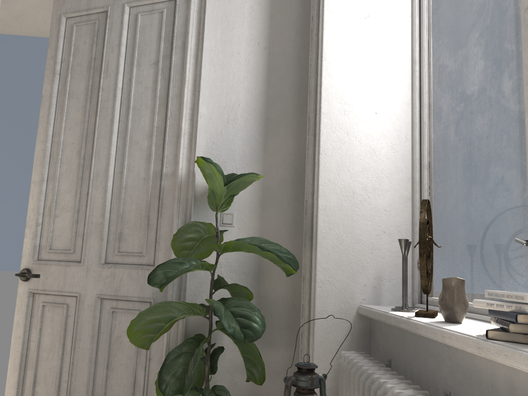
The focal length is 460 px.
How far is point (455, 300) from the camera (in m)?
1.417
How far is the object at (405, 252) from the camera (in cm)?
197.4
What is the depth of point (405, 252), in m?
1.806
